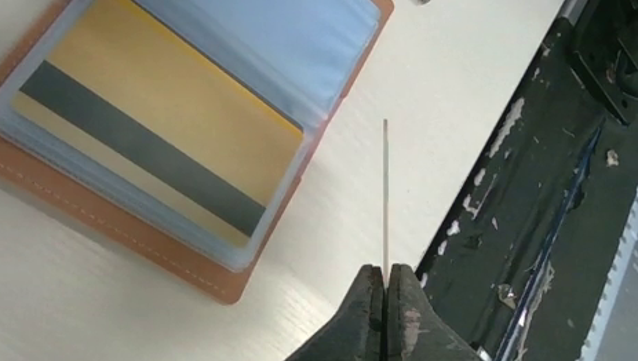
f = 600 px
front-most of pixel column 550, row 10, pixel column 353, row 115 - Pixel column 353, row 115.
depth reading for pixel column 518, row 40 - 33.4 centimeters.
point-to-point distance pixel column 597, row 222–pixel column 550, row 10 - 13.3 centimeters.
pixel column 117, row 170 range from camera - 20.0 centimeters.
